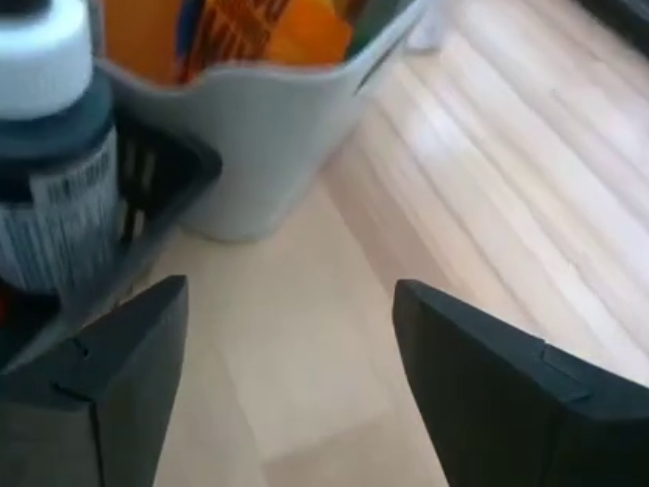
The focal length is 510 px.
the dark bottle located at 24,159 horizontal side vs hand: left
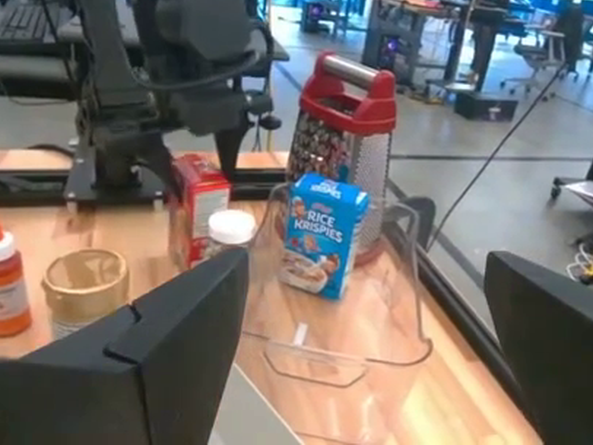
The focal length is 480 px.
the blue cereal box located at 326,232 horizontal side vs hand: left
